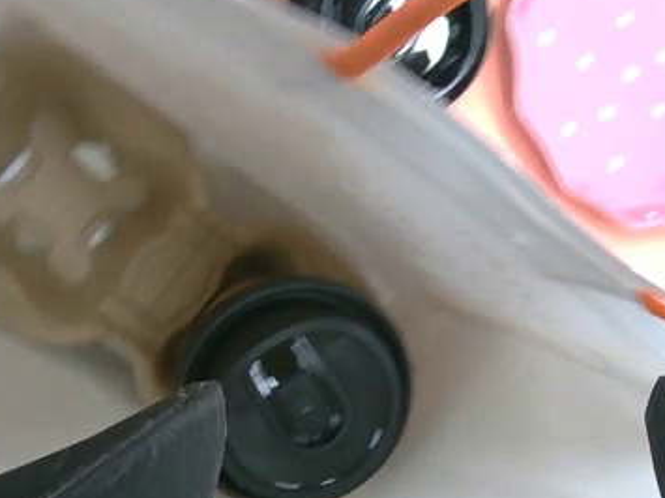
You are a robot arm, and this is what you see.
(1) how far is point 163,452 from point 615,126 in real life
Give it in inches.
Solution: They're about 15.1 in apart.
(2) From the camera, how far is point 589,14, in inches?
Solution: I'd say 16.8 in.
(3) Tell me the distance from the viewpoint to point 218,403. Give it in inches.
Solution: 5.8 in from the camera.
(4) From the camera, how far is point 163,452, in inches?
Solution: It's roughly 4.7 in from the lens.
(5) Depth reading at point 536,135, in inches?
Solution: 16.2 in from the camera.
